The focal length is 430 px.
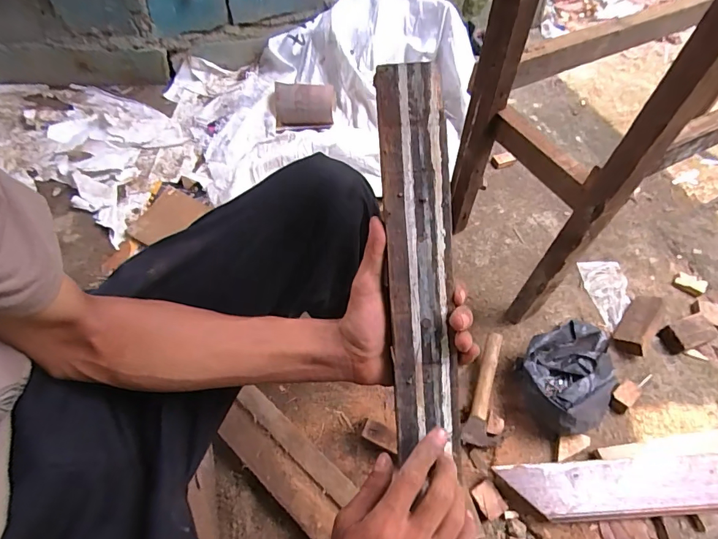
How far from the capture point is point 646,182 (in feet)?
3.99

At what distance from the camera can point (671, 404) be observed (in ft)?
2.80

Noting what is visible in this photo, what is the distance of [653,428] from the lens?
0.82 metres

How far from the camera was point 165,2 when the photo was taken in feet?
4.13

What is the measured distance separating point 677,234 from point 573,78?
69.3 centimetres

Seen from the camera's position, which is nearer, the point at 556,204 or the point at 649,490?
the point at 649,490

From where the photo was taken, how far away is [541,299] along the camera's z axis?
88.6 centimetres

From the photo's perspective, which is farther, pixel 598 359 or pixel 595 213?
pixel 598 359

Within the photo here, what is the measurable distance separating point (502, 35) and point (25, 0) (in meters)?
1.35

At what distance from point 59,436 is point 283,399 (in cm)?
52.8

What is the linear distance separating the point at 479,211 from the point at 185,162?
83.4cm

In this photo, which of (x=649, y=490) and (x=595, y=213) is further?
(x=649, y=490)

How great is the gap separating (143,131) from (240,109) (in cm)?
29.8

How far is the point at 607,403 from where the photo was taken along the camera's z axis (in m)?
0.84

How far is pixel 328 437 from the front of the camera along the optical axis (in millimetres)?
821

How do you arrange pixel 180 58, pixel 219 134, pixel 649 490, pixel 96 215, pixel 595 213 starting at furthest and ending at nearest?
pixel 180 58 > pixel 219 134 > pixel 96 215 > pixel 649 490 > pixel 595 213

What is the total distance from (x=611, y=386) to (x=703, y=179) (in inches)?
31.03

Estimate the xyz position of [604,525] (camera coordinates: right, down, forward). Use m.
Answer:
(0.411, 0.427, 0.725)

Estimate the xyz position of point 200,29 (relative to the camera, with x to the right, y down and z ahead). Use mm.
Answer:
(-494, -745, 1349)

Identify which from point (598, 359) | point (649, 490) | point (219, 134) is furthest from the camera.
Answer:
point (219, 134)

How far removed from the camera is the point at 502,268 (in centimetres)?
102.8

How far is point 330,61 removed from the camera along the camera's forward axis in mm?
1306

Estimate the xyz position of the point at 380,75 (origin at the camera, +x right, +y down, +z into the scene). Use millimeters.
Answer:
(18, -160, 356)
